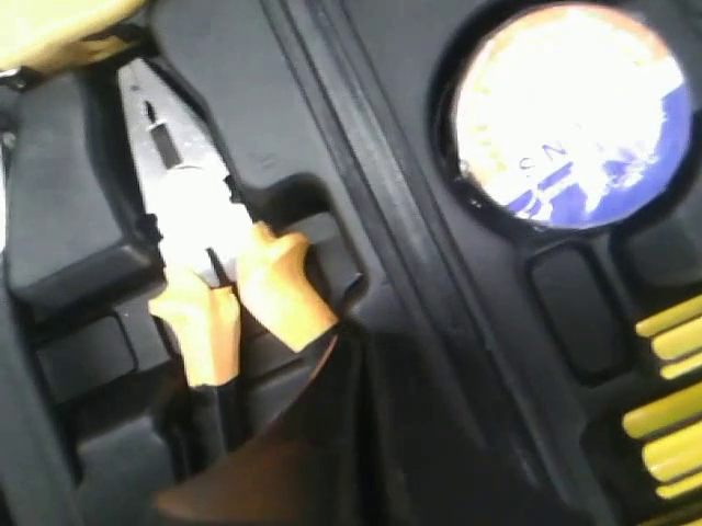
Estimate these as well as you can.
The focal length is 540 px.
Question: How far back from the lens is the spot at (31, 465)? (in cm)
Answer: Approximately 13.7 centimetres

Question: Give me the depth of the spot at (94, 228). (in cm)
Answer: Approximately 13.6 centimetres

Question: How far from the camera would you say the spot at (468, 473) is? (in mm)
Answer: Approximately 67 millimetres

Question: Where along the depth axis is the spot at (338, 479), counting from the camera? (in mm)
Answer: Approximately 63 millimetres

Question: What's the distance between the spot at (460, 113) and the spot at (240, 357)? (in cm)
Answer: Approximately 8.3 centimetres

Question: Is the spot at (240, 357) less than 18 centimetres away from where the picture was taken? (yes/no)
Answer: Yes

